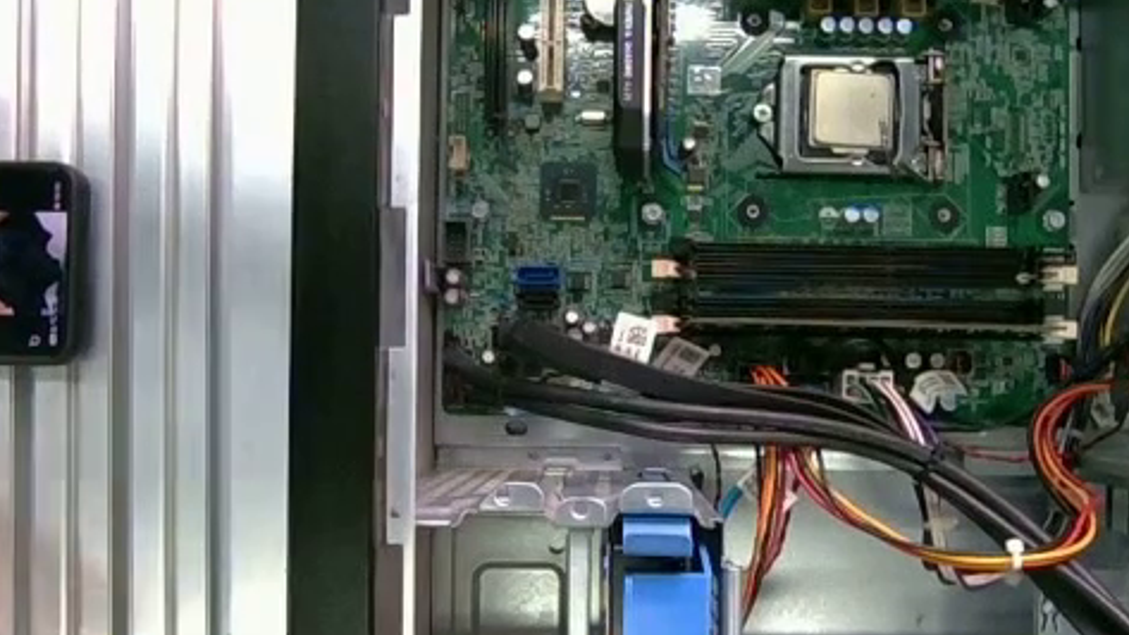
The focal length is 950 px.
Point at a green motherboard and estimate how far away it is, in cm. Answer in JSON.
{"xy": [853, 44], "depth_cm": 36.5}
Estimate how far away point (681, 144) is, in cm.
36.0
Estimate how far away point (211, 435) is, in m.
0.379
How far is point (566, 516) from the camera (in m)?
0.222
